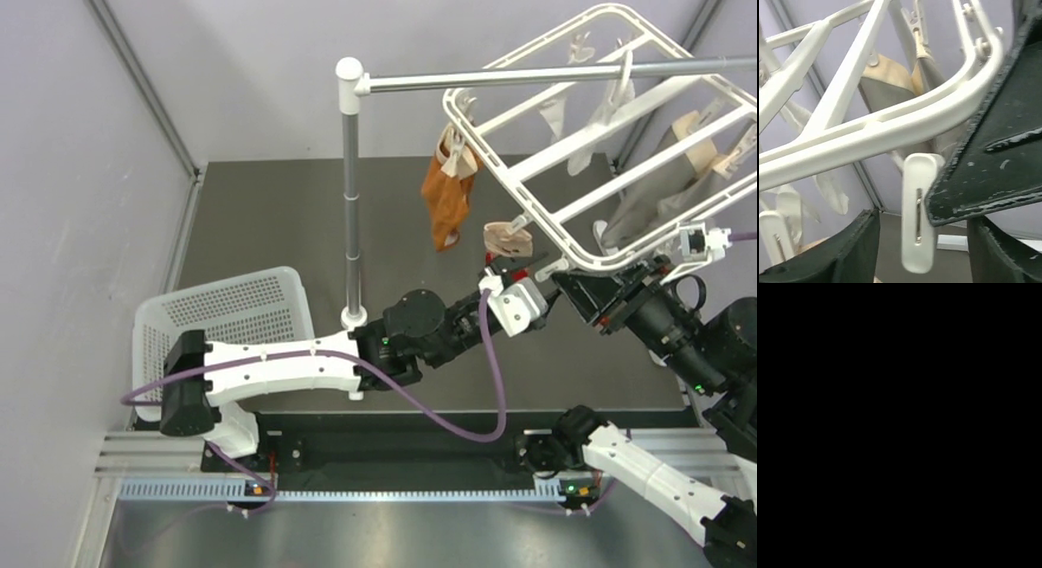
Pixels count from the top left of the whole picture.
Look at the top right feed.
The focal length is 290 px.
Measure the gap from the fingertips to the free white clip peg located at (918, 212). 1.3 inches.
